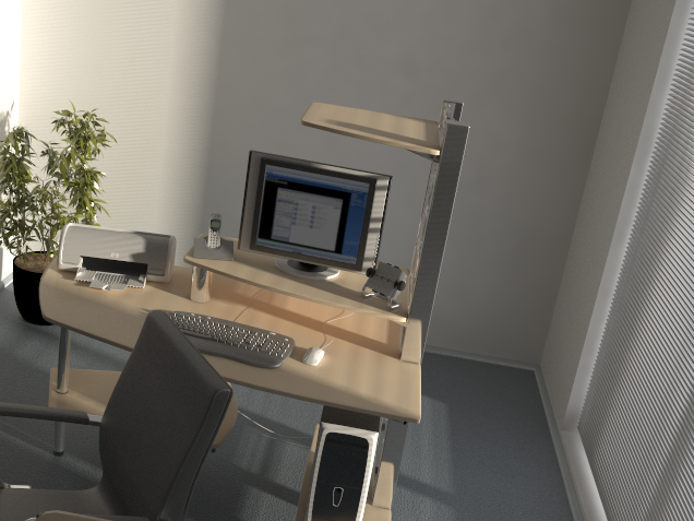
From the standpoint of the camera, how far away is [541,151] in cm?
499

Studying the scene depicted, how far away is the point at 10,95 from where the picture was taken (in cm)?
497

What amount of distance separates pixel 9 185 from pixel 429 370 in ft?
7.64

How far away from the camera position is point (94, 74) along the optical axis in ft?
16.5

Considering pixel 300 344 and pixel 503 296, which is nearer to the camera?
pixel 300 344

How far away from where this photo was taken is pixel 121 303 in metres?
3.45

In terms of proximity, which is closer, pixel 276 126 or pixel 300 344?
pixel 300 344

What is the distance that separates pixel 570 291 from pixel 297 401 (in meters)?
1.49

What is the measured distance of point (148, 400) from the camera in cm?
249

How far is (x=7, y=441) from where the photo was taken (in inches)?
149

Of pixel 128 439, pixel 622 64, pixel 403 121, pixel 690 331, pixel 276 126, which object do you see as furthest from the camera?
pixel 276 126

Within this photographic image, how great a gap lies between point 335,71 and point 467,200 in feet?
3.13

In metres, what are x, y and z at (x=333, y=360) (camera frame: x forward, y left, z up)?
(3.27, 0.05, -0.34)

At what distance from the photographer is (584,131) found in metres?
4.95

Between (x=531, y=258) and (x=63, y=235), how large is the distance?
2.57 m

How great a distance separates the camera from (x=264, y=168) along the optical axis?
3462 millimetres

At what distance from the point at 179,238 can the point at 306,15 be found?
137 cm

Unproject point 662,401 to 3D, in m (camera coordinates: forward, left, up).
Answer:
(3.42, -1.09, -0.49)

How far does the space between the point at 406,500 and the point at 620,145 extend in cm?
186

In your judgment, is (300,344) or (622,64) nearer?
(300,344)

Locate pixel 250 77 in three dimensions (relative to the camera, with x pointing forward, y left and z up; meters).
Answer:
(4.97, 0.50, 0.94)

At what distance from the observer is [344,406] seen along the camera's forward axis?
298 centimetres

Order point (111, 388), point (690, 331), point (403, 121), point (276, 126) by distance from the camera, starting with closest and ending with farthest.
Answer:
point (690, 331)
point (403, 121)
point (111, 388)
point (276, 126)
